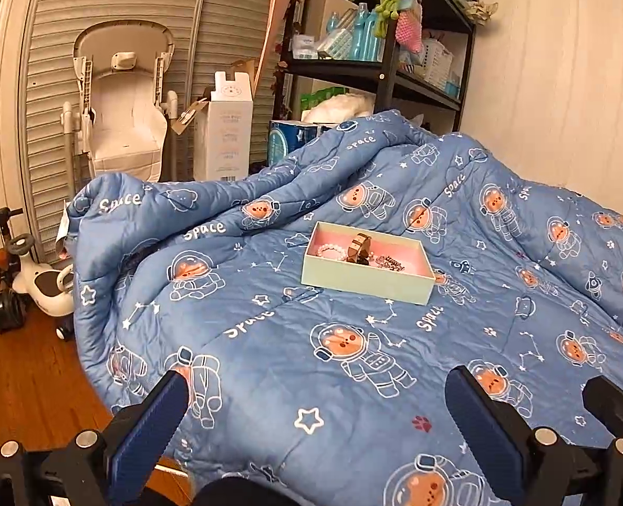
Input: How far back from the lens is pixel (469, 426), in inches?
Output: Maybe 3.2 in.
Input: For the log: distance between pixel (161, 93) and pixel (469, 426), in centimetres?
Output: I'd say 156.5 cm.
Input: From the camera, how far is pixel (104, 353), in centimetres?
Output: Approximately 37.7 cm.
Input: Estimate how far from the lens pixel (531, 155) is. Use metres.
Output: It's about 1.223 m away.
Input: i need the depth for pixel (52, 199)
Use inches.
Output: Maybe 44.0 in.
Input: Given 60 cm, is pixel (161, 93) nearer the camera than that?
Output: no
